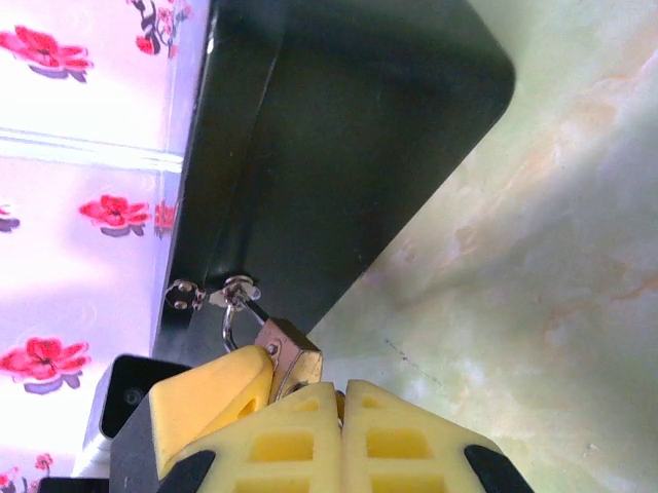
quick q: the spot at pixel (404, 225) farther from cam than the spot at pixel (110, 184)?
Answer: no
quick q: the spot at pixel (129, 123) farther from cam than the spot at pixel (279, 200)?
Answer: yes
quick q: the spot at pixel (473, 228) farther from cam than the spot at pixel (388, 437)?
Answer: yes
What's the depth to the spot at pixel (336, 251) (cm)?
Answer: 16.6
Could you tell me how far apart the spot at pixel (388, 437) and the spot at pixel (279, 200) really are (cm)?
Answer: 8.3
